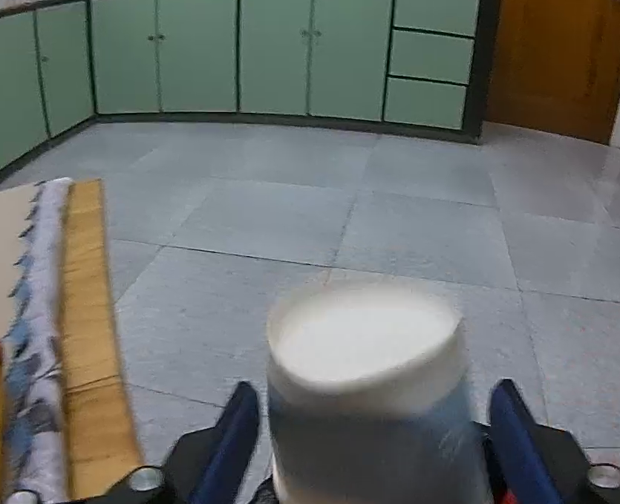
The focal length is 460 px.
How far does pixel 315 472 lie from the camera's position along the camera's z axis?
10.1 cm

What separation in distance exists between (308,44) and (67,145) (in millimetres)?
1331

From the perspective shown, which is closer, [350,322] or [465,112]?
[350,322]

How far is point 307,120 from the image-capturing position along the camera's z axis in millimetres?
2136

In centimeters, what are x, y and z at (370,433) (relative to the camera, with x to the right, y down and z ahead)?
(1.2, 3.8, 8.9)

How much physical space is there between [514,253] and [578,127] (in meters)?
1.609

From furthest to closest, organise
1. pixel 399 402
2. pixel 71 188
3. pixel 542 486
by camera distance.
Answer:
pixel 71 188 → pixel 399 402 → pixel 542 486

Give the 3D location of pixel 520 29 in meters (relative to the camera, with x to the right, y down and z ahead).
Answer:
(1.106, -1.241, 2.077)

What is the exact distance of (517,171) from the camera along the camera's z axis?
1.780 meters

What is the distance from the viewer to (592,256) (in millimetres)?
1202

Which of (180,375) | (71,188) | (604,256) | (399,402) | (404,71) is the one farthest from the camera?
(404,71)

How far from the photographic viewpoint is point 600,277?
1.114 m

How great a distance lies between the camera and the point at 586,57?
6.710ft

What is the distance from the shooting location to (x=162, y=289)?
108.7 cm

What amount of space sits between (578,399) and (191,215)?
1.188 metres

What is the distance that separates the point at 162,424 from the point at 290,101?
1.707 m

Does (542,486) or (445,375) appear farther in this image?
(445,375)

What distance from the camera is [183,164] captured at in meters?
1.775

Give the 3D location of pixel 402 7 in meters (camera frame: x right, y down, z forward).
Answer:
(0.371, -1.075, 1.752)

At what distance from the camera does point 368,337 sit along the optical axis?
9.4 centimetres

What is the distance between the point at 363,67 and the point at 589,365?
5.252ft

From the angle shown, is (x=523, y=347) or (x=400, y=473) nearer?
(x=400, y=473)

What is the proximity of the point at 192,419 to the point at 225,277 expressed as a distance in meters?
0.433
